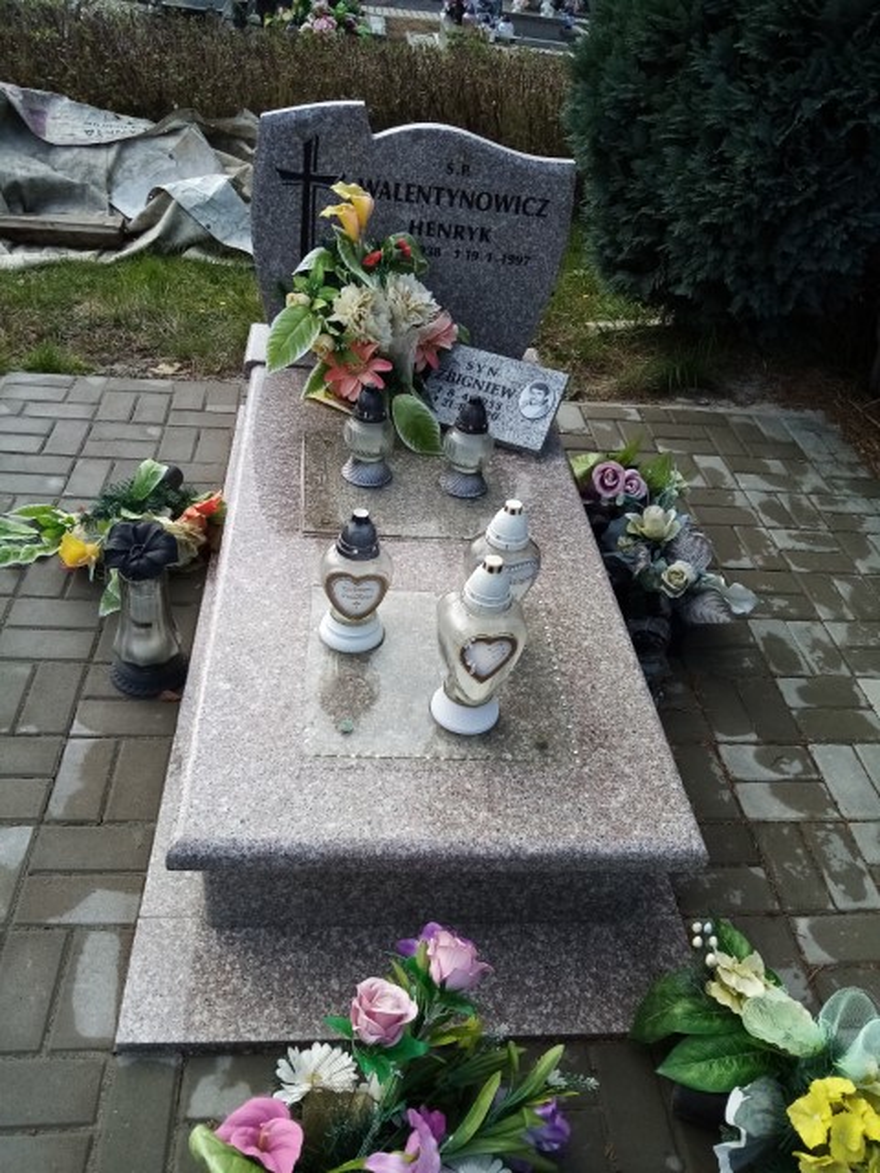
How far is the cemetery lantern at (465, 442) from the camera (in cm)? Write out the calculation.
Opposite edges: (470, 397), (463, 499)
Actual size ≈ 23.1 cm
Size in pixels = √((470 - 463)² + (499 - 397)²) = 102 px
Focal length ≈ 880 px
Depth = focal length × actual size / size in pixels = 880 × 23.1 / 102 = 199.3 cm
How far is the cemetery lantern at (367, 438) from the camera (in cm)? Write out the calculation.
Opposite edges: (370, 386), (366, 489)
Actual size ≈ 23.2 cm
Size in pixels = √((370 - 366)² + (489 - 386)²) = 103 px
Depth = focal length × actual size / size in pixels = 880 × 23.2 / 103 = 198.2 cm
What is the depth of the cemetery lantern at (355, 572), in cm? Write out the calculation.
Opposite edges: (358, 508), (353, 655)
Actual size ≈ 26.2 cm
Size in pixels = √((358 - 353)² + (655 - 508)²) = 147 px
Depth = focal length × actual size / size in pixels = 880 × 26.2 / 147 = 156.8 cm
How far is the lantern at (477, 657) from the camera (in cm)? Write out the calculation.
Opposite edges: (487, 555), (476, 735)
Actual size ≈ 29.3 cm
Size in pixels = √((487 - 476)² + (735 - 555)²) = 180 px
Depth = focal length × actual size / size in pixels = 880 × 29.3 / 180 = 143.2 cm
